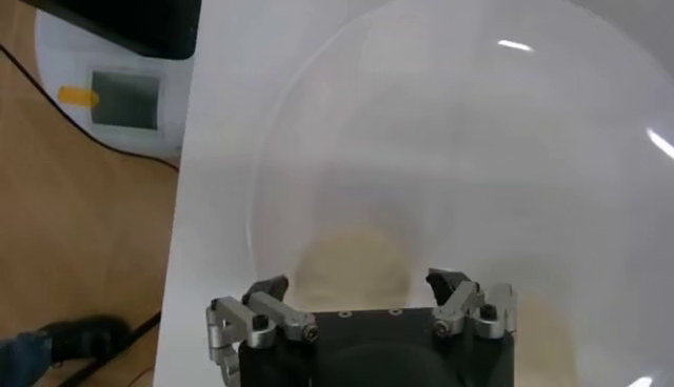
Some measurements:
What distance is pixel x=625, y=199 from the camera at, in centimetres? 25.1 centimetres.
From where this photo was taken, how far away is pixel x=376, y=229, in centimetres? 26.3 centimetres.
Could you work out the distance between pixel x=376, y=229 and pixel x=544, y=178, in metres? 0.130 metres.
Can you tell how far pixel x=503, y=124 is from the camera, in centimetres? 25.9 centimetres.
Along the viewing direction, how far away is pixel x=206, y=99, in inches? 10.9 inches.
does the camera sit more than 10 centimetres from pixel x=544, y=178 Yes.
